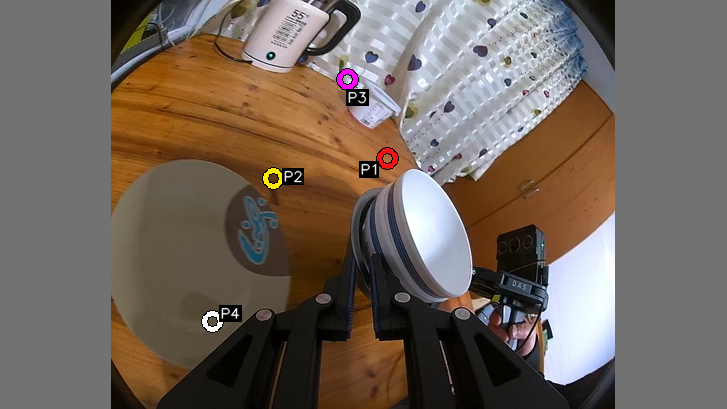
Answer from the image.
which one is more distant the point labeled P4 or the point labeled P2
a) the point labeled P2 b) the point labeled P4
a)

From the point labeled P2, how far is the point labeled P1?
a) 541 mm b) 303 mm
b)

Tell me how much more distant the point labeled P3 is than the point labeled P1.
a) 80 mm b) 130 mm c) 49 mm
b)

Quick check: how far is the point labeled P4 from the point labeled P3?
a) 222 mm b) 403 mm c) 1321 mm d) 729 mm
d)

